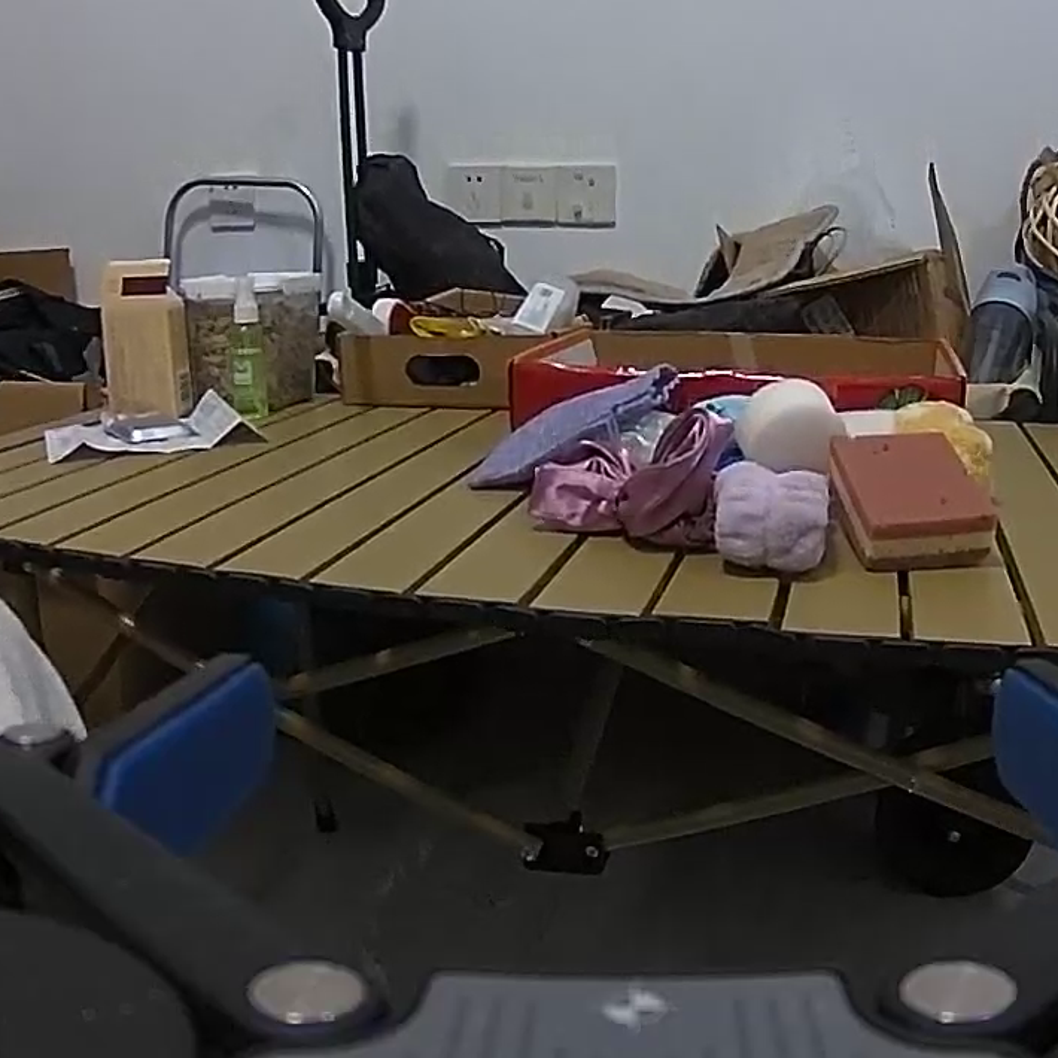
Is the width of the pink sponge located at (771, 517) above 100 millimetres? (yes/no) no
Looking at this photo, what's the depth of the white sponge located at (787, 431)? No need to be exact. about 619 millimetres
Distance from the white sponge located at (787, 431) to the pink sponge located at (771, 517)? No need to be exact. about 90 millimetres
